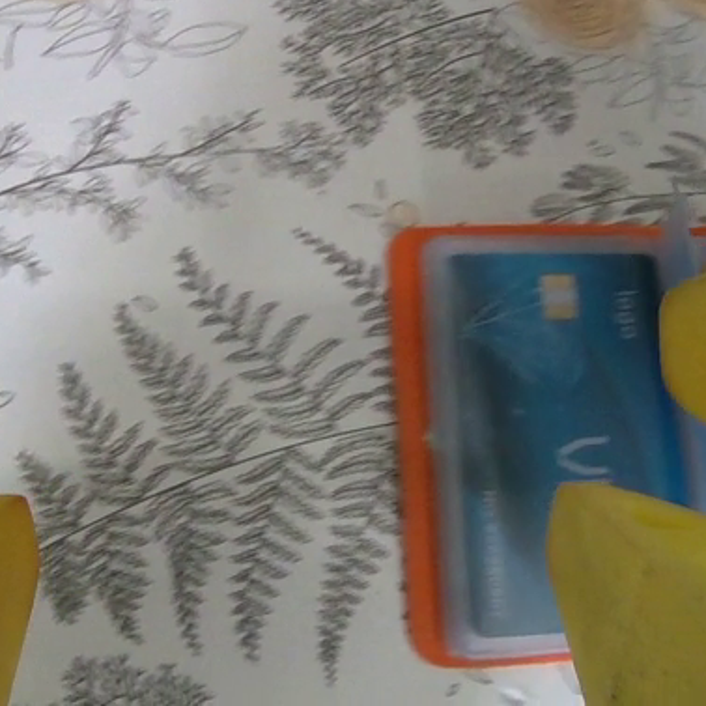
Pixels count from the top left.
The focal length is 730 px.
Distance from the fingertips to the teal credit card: 3.9 inches.
